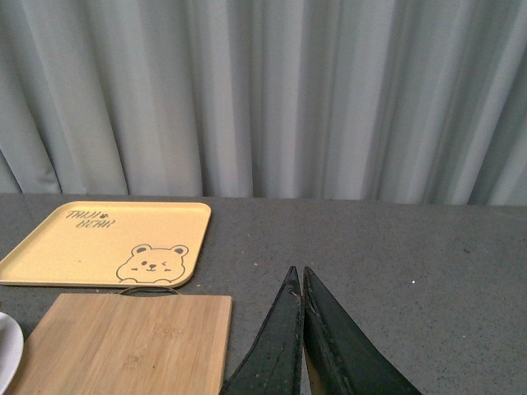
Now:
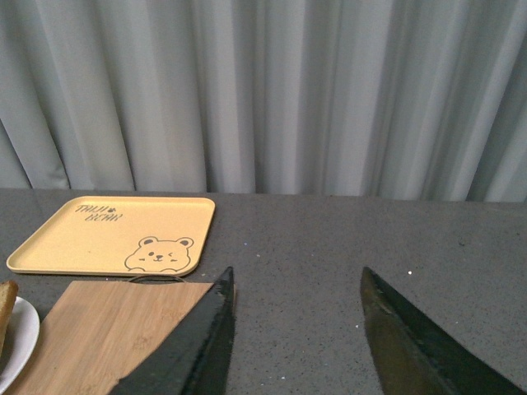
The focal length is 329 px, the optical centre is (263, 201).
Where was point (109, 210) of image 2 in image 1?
[101, 216]
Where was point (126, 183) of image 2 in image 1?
[119, 187]
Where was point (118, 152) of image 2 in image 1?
[110, 156]
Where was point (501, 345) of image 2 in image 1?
[511, 361]
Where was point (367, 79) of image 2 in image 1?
[368, 79]
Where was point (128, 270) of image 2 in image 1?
[120, 281]
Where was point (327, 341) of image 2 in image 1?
hidden
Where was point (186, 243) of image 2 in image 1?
[181, 251]
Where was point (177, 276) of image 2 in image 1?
[171, 288]
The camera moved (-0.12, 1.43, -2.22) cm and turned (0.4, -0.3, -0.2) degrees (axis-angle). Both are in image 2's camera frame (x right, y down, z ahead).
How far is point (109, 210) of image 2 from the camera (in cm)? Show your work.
Match in image 1: (101, 216)
Lens distortion: small
With the camera's turn undone = (101, 216) rotated by (-0.4, 0.3, 0.2) degrees = (103, 218)
Parallax in y = 218 - 210 = 8 px, too small to triangulate
Depth by eye ≈ 67.0 cm
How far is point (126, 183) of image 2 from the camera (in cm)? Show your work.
Match in image 1: (119, 187)
Lens distortion: small
With the camera's turn undone = (119, 187) rotated by (-0.4, 0.3, 0.2) degrees = (121, 189)
Parallax in y = 189 - 183 = 6 px, too small to triangulate
Depth by eye ≈ 74.0 cm
